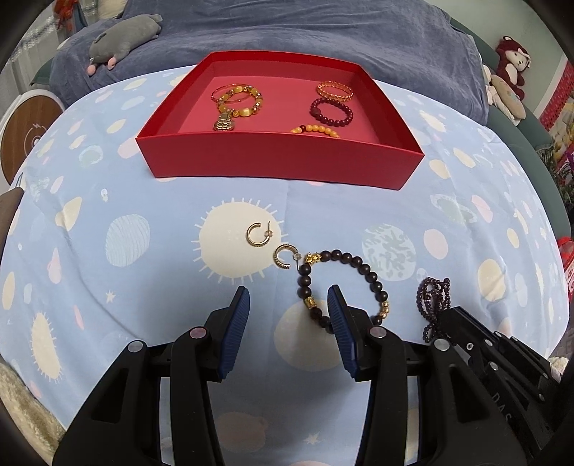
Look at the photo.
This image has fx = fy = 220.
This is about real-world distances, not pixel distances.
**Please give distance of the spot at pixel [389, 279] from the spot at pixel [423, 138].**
About 24.3 cm

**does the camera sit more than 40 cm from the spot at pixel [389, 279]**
No

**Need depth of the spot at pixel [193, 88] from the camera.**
About 22.4 cm

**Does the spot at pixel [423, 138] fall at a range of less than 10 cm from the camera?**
No

